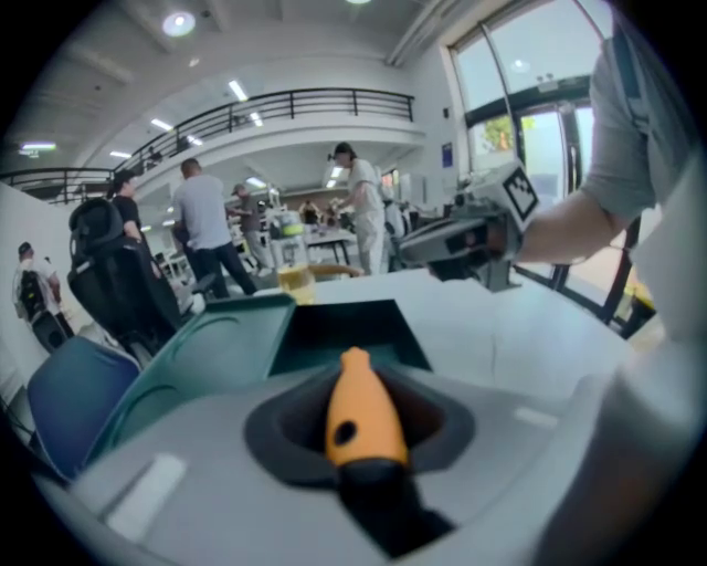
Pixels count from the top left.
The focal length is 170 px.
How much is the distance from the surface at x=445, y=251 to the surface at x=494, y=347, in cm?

15.0 cm

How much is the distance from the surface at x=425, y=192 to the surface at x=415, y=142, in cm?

112.1 cm

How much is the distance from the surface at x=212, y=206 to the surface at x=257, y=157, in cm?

301.9 cm

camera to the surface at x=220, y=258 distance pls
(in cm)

123.3 cm

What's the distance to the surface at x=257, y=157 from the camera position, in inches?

113.2 in

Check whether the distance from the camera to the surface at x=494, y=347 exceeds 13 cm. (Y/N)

Y

